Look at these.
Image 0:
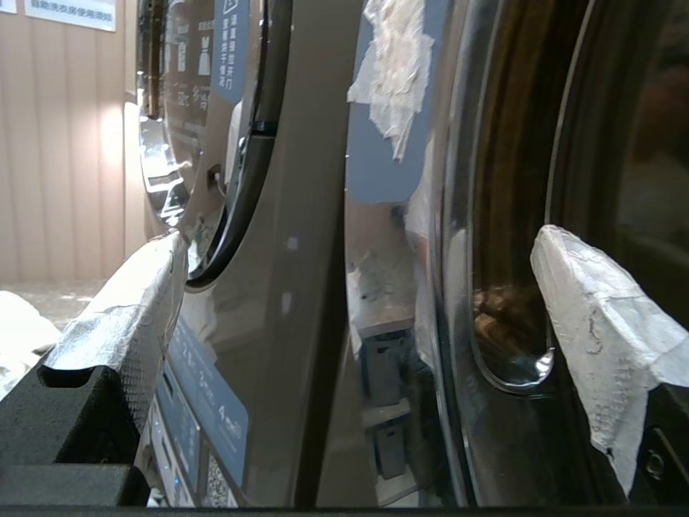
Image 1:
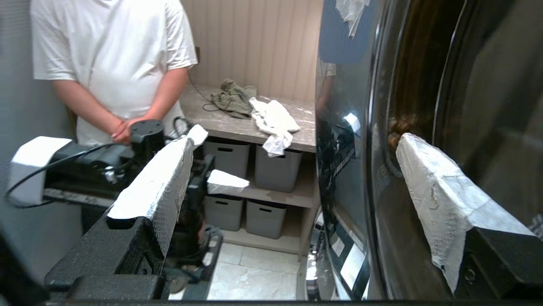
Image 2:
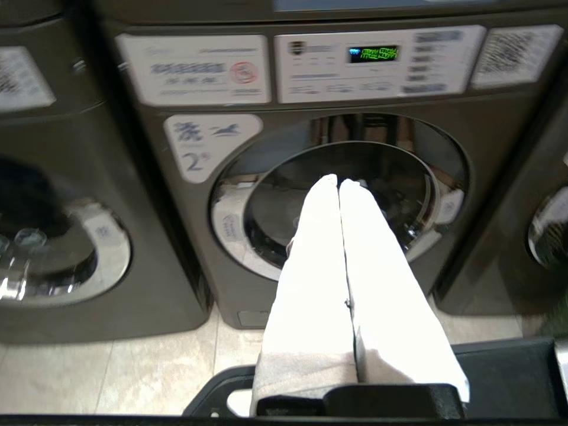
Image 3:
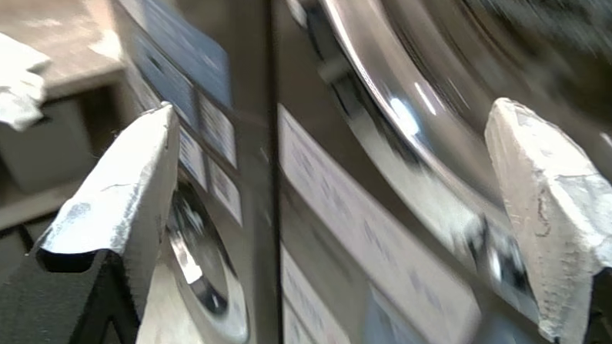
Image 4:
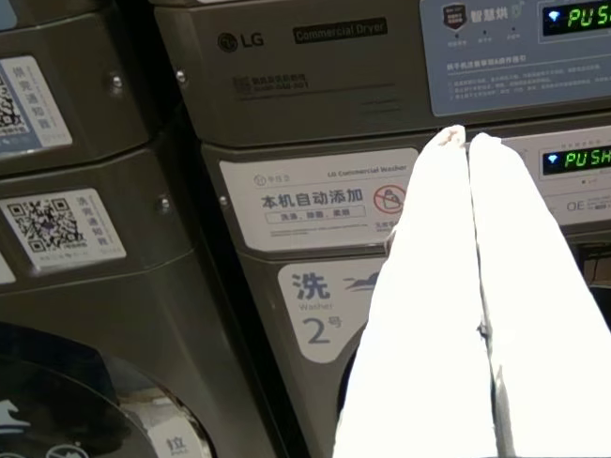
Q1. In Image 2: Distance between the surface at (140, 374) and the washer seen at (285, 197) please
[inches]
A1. around 31.0 inches

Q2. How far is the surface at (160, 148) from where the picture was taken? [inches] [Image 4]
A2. around 25.0 inches

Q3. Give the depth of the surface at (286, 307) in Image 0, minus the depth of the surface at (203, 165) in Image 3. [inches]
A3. -20.3 inches

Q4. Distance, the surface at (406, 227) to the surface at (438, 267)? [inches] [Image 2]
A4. around 9.6 inches

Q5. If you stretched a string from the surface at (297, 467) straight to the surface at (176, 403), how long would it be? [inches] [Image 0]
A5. around 11.5 inches

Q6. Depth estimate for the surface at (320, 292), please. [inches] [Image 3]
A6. around 24.8 inches

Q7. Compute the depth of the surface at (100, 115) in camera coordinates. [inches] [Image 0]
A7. around 48.9 inches

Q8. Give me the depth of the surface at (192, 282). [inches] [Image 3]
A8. around 50.9 inches

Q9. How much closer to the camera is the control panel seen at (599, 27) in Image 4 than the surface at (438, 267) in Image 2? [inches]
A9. 22.6 inches

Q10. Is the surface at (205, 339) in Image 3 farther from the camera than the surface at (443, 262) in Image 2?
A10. yes

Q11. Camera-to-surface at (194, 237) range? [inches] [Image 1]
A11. around 22.2 inches

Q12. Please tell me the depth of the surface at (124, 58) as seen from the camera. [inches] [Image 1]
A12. around 38.0 inches

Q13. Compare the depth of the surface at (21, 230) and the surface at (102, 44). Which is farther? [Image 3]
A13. the surface at (21, 230)

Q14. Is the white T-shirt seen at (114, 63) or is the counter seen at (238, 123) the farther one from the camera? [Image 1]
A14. the counter

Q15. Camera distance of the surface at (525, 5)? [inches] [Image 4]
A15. around 17.9 inches

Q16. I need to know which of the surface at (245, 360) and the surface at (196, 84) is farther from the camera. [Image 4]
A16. the surface at (245, 360)

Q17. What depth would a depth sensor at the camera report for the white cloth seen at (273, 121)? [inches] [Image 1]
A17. around 51.6 inches

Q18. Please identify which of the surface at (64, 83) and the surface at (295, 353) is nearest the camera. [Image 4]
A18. the surface at (64, 83)

